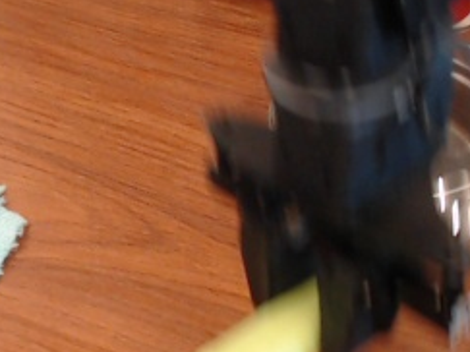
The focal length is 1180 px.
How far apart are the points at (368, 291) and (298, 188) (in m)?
0.036
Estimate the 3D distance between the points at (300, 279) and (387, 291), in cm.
4.8
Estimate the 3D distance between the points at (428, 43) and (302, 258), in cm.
10.1
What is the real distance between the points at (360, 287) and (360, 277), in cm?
0.3
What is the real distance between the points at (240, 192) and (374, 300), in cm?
6.1
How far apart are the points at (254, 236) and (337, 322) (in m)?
0.037
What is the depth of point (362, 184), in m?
0.330
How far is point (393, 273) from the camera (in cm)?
34.5
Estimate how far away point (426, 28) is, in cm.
29.7
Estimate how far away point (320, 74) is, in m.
0.308
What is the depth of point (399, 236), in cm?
33.2
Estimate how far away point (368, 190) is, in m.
0.334
